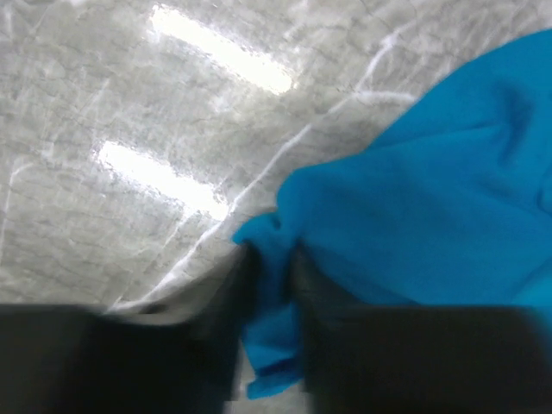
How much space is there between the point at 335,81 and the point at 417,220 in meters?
0.067

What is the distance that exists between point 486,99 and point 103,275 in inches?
7.20

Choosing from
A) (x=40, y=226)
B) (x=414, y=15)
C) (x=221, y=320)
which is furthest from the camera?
(x=40, y=226)

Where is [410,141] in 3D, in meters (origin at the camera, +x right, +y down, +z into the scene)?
(0.051, -0.025, 0.135)

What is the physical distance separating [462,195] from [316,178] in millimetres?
61

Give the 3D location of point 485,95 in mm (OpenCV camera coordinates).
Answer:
(80, -43, 132)

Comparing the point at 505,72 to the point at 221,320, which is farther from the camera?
the point at 505,72

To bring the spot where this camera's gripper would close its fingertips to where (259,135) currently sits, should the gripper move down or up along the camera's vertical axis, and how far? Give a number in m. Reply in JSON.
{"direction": "up", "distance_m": 0.047}

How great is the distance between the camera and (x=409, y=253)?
0.485 ft

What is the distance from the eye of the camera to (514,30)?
0.130 metres

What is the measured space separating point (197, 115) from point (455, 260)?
127 millimetres

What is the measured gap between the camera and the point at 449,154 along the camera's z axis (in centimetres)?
13.6

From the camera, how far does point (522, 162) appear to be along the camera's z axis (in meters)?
0.135

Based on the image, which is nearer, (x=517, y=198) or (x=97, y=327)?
(x=97, y=327)

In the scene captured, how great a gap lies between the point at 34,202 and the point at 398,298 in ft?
0.555

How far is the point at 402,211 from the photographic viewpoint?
0.467ft

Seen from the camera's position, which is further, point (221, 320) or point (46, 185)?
point (46, 185)

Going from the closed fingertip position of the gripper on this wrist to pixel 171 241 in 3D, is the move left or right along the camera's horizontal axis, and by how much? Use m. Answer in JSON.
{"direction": "left", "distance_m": 0.045}

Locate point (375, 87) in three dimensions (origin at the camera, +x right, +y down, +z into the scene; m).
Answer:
(0.037, -0.047, 0.135)

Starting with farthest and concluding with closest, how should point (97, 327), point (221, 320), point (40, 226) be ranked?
point (40, 226), point (221, 320), point (97, 327)

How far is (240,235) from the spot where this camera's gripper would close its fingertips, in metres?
0.015

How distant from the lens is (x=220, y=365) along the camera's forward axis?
88 mm

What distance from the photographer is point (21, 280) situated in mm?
159

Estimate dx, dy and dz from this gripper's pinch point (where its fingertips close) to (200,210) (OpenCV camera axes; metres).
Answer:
(-0.031, -0.016, 0.000)

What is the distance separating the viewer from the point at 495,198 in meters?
0.141

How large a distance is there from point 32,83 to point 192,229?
88mm

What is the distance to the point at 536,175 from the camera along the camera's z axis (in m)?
0.137
